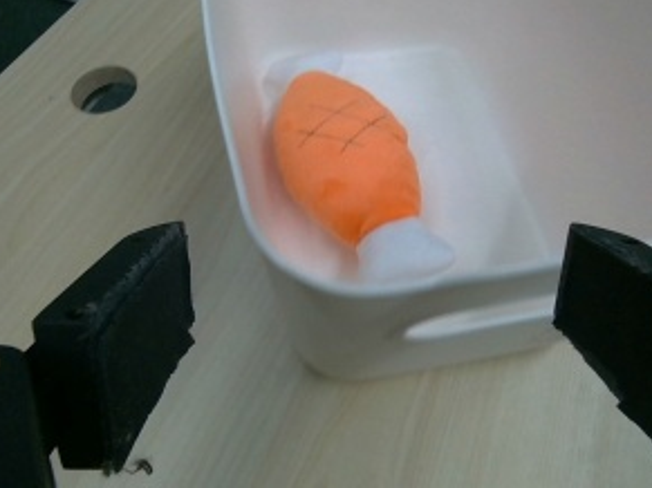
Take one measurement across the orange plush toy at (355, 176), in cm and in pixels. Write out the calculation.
True size ≈ 7.0 cm
Edges: (294, 200), (413, 155)
Apparent size = √((413 − 294)² + (200 − 155)²) = 127 px
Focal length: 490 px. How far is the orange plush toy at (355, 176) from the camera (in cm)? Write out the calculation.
Distance = focal length × true size / apparent size = 490 × 7.0 / 127 = 27.0 cm
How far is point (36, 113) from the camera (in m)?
0.352
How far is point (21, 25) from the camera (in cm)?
130.3
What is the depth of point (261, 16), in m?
0.324
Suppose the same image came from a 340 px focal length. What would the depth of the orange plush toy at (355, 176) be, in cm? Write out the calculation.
Distance = focal length × true size / apparent size = 340 × 7.0 / 127 = 18.7 cm
